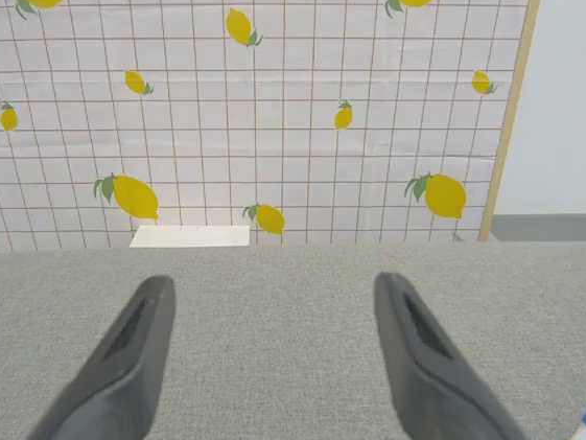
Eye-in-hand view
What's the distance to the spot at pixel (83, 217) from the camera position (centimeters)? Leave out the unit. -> 86.4
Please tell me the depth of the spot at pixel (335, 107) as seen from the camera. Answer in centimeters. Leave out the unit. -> 81.2
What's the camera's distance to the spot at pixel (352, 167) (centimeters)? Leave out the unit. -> 85.6
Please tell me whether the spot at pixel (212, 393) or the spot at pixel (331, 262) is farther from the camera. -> spot at pixel (331, 262)
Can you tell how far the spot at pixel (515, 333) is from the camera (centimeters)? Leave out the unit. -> 33.4
